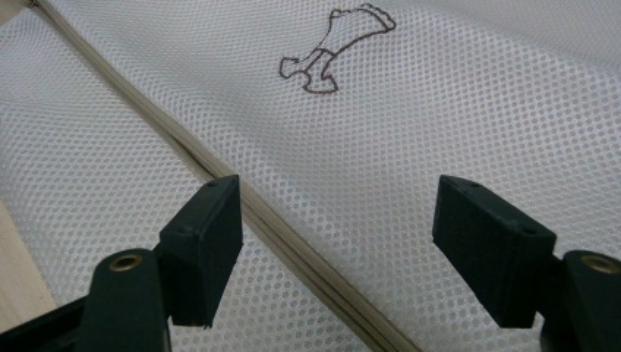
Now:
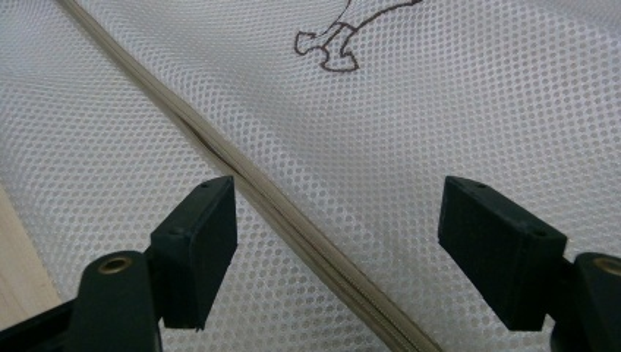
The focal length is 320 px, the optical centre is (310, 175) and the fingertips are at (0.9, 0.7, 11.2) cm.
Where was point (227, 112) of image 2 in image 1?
[217, 131]
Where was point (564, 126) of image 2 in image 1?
[523, 140]
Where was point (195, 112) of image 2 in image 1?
[187, 132]
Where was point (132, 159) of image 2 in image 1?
[128, 176]
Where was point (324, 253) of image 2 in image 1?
[306, 259]
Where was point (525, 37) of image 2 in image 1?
[486, 60]
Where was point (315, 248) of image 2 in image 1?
[298, 255]
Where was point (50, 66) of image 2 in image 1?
[51, 92]
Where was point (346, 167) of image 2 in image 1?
[326, 181]
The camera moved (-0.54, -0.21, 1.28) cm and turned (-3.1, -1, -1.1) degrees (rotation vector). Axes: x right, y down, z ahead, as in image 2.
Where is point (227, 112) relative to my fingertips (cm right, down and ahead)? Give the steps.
Same point in image 1: (217, 131)
Lens distortion: small
Without the rotation = (217, 131) rotated by (3.1, 1, 1.1) degrees = (223, 112)
Shift in x = 223 - 227 = -4 px, too small to triangulate
Estimated depth ≈ 16.1 cm
Right of the camera = (x - centre x) * depth / focal length = (227 - 310) * 16.1 / 320 = -4.2 cm
Down from the camera = (y - centre y) * depth / focal length = (112 - 175) * 16.1 / 320 = -3.2 cm
Offset = (right, down, depth) - fingertips = (-4.2, -3.2, 16.1) - (0.9, 0.7, 11.2) = (-5.1, -3.9, 4.9) cm
Is that point where the fingertips would close? no
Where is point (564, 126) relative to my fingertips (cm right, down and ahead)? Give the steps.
Same point in image 1: (523, 140)
Lens distortion: small
Without the rotation = (523, 140) rotated by (3.1, 1, 1.1) degrees = (534, 126)
Shift in x = 534 - 564 = -30 px
Pixels from centre = 534 - 310 = 224 px
Depth = (focal length * move right - pixels from centre * move ahead) / shift = (320 * (-0.54) - 224 * 1.28) / (-30) = (-172.8 - 286.72) / (-30) = -459.52 / (-30) = 15.3 cm
Right of the camera ≈ 12.3 cm
Down from the camera ≈ -2.4 cm
Offset = (right, down, depth) - fingertips = (12.3, -2.4, 15.3) - (0.9, 0.7, 11.2) = (11.4, -3.1, 4.1) cm
Is that point where the fingertips would close? no
